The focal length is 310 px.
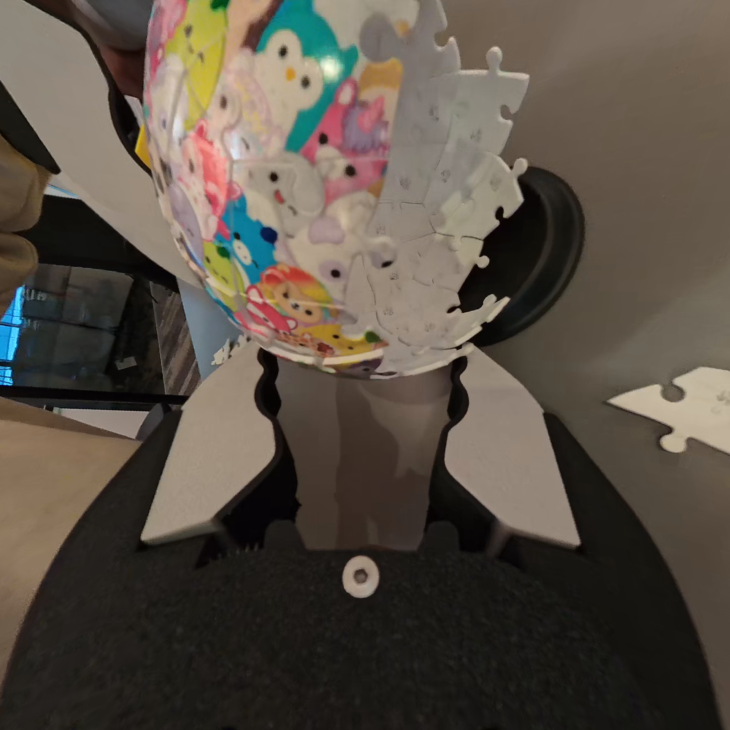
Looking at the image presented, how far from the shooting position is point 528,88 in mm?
151

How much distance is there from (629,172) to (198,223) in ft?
0.50

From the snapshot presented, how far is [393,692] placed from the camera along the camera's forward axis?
3.8cm

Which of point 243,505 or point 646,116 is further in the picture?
point 646,116

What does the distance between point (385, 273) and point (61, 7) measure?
0.15 meters

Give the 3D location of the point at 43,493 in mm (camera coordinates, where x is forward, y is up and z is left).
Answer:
(215, -90, 225)

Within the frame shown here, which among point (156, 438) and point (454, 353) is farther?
point (454, 353)

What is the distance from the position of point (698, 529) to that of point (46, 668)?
0.15 metres

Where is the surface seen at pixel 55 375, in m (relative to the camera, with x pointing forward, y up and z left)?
(3.447, -0.113, 3.485)

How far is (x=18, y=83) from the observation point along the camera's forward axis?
0.291 ft

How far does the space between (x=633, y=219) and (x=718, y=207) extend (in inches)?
0.84

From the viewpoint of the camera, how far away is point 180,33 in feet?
0.18

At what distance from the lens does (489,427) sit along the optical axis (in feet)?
0.27

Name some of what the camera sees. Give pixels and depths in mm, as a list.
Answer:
- black round stand (553, 256): 123 mm
- ball (276, 197): 57 mm

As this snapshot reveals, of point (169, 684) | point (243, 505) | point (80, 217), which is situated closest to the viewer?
point (169, 684)

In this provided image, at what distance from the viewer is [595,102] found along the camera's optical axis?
5.09 inches

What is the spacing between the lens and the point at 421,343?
8.6 cm

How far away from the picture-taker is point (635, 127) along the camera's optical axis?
0.390 ft
